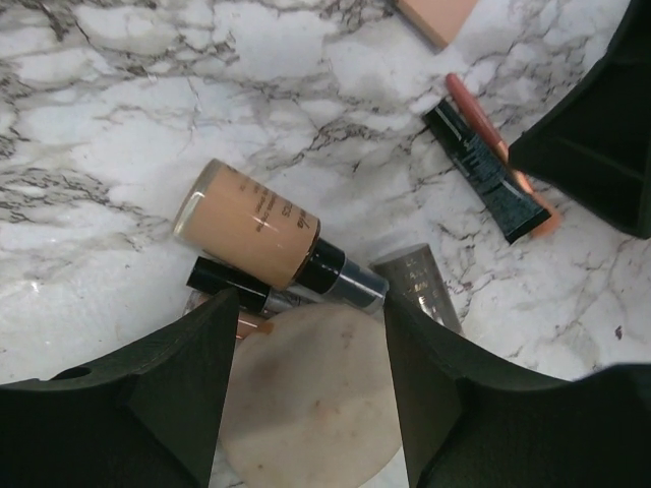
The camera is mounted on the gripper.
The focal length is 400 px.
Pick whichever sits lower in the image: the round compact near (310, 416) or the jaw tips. the round compact near (310, 416)
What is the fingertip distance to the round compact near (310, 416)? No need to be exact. 0.06 metres
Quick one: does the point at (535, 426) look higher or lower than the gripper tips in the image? lower
